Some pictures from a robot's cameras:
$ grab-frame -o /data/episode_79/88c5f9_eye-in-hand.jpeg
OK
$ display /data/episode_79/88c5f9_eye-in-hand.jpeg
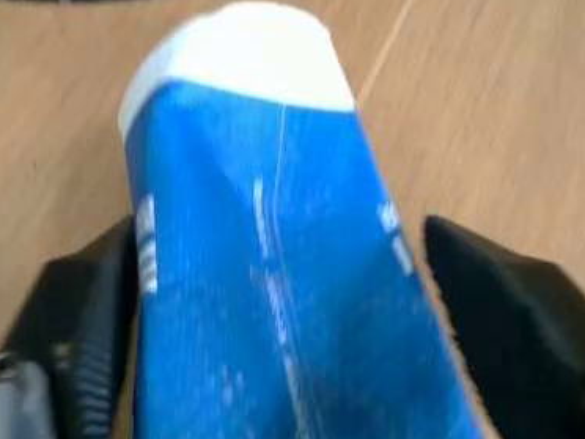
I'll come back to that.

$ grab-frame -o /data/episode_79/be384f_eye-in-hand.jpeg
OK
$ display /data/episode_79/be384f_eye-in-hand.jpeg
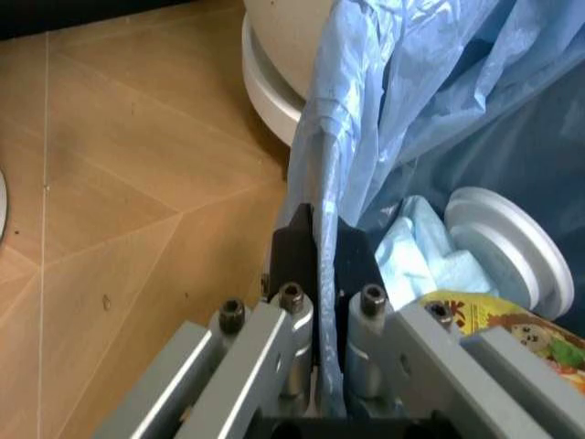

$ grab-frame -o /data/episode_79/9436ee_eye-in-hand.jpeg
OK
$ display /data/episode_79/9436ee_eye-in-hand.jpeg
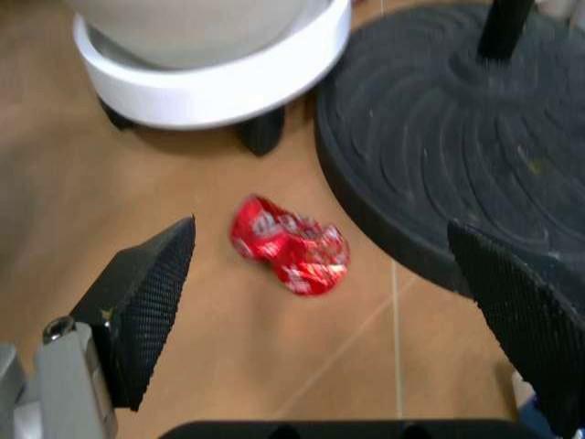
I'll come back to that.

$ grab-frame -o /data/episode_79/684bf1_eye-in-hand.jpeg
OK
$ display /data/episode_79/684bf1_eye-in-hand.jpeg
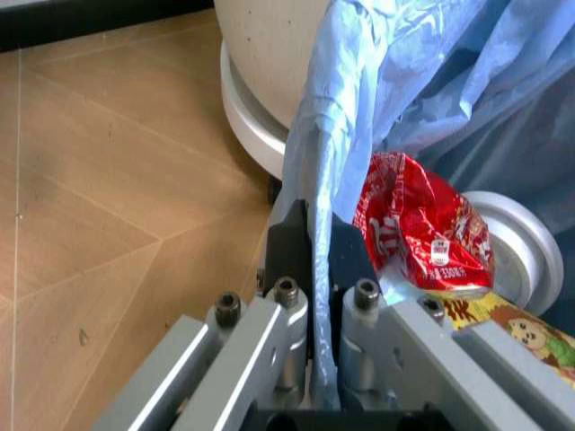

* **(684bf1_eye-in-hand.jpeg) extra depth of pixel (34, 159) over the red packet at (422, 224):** 29 centimetres.
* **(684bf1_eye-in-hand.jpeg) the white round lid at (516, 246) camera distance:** 19 centimetres.
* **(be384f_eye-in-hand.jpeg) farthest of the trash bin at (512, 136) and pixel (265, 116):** Pixel (265, 116).
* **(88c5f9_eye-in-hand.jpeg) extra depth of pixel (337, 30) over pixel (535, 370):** 8 centimetres.
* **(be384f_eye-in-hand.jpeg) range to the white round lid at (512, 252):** 19 centimetres.
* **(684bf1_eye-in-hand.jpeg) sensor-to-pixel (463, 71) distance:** 18 centimetres.
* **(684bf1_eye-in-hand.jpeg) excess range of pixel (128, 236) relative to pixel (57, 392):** 9 centimetres.
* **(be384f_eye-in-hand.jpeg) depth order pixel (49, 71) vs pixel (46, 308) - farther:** Pixel (49, 71).
